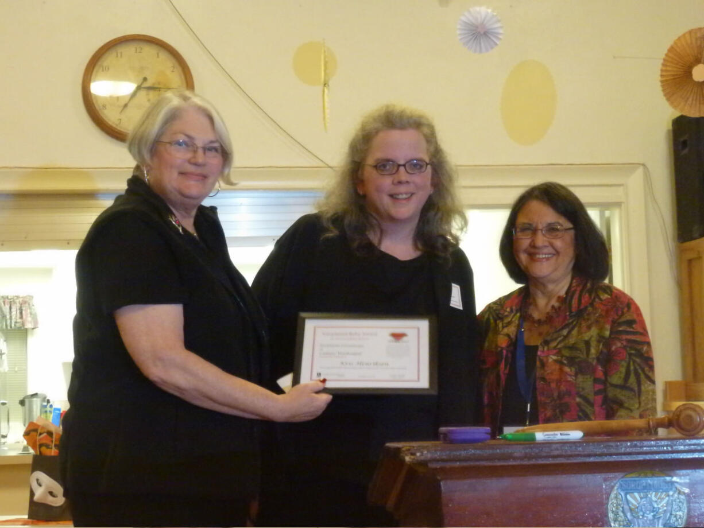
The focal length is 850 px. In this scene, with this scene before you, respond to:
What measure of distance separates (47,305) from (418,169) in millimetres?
3181

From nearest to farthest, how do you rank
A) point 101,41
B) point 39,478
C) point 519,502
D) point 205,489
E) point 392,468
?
point 519,502, point 392,468, point 205,489, point 39,478, point 101,41

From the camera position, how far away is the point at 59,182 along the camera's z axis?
3.79 metres

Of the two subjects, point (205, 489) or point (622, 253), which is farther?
point (622, 253)

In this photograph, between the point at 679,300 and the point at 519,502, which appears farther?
the point at 679,300

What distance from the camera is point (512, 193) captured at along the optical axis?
13.0ft

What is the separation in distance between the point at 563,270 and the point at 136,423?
1174mm

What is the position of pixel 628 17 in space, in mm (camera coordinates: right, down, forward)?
(1320, -1177, 4055)

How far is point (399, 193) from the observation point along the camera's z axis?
213 centimetres

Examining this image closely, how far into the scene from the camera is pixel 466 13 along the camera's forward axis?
12.8 feet

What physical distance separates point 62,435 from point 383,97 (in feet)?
8.63

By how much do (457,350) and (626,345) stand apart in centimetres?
40

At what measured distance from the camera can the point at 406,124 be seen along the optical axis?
87.5 inches

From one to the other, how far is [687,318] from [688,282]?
169 mm

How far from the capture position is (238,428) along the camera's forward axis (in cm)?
168

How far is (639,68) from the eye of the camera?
159 inches

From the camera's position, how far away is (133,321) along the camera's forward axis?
1562mm

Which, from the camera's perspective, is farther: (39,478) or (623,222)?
(623,222)

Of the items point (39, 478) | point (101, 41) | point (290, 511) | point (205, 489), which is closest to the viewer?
point (205, 489)

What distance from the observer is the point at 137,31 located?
3.86 metres

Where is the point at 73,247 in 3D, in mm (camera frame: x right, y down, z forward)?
(-1273, -75, 3889)

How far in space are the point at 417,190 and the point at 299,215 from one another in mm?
1876

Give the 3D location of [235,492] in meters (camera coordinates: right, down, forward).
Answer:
(-0.23, 0.44, 1.65)
